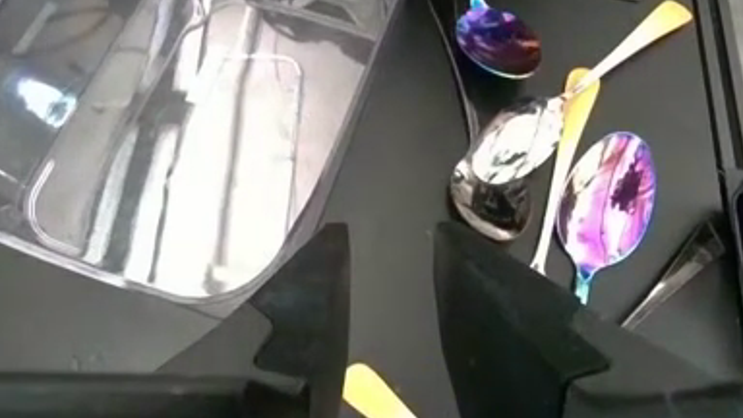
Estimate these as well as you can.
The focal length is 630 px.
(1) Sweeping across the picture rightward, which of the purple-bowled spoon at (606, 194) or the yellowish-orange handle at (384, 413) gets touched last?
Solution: the purple-bowled spoon
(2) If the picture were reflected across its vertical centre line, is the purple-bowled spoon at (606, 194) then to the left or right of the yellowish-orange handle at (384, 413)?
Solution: left
